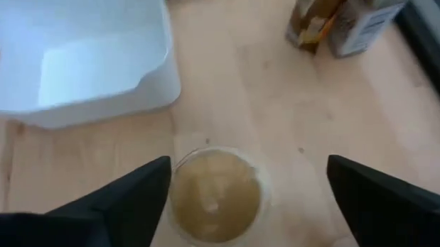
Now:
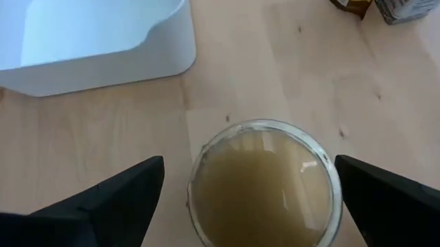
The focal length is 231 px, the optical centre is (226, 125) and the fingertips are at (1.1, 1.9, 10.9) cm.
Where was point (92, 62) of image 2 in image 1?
[97, 102]
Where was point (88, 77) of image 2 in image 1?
[94, 112]
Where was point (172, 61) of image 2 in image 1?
[161, 97]
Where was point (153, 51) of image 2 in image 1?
[146, 91]
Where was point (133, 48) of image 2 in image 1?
[130, 92]
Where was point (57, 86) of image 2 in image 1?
[69, 121]
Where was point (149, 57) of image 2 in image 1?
[142, 95]
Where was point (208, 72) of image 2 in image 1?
[191, 102]
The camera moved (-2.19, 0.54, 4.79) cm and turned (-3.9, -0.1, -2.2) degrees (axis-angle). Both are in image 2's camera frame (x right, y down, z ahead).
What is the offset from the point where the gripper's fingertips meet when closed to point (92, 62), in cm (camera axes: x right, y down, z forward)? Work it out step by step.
Same point in image 1: (97, 102)
Lens distortion: small
With the camera's turn undone = (97, 102) rotated by (3.9, 0.1, 2.2) degrees = (98, 81)
Disparity in y = 81 - 62 = 19 px
Pixels from centre = 81 - 125 = -44 px
Depth = (focal length * move down - pixels from centre * move ahead) / disparity = (231 * 0.54 - (-44) * 4.79) / 19 = (124.74 - (-210.76)) / 19 = 335.5 / 19 = 17.7 cm
Right of the camera = (x - centre x) * depth / focal length = (92 - 226) * 17.7 / 231 = -10.3 cm
Down from the camera = (y - centre y) * depth / focal length = (62 - 125) * 17.7 / 231 = -4.8 cm
Offset = (right, down, depth) - fingertips = (-10.3, -4.8, 17.7) - (1.1, 1.9, 10.9) = (-11.4, -6.7, 6.8) cm
Would closing now pinch that exact spot? no
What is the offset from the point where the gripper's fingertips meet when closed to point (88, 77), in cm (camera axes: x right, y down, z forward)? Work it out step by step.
Same point in image 1: (94, 112)
Lens distortion: small
With the camera's turn undone = (94, 112) rotated by (3.9, 0.1, 2.2) degrees = (95, 91)
Disparity in y = 91 - 77 = 14 px
Pixels from centre = 91 - 125 = -34 px
Depth = (focal length * move down - pixels from centre * move ahead) / disparity = (231 * 0.54 - (-34) * 4.79) / 14 = (124.74 - (-162.86)) / 14 = 287.6 / 14 = 20.5 cm
Right of the camera = (x - centre x) * depth / focal length = (88 - 226) * 20.5 / 231 = -12.2 cm
Down from the camera = (y - centre y) * depth / focal length = (77 - 125) * 20.5 / 231 = -4.3 cm
Offset = (right, down, depth) - fingertips = (-12.2, -4.3, 20.5) - (1.1, 1.9, 10.9) = (-13.3, -6.2, 9.6) cm
Would closing now pinch that exact spot? no
